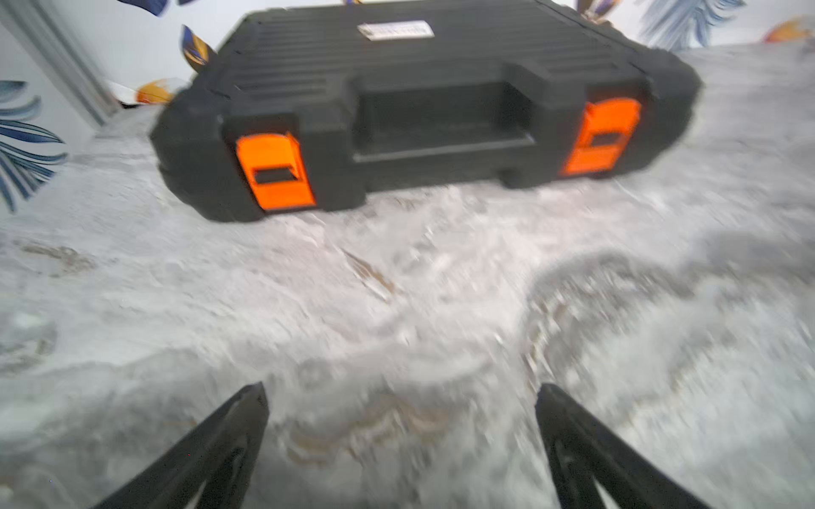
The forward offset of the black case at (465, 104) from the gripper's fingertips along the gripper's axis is seven inches.
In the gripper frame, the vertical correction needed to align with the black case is three inches up.
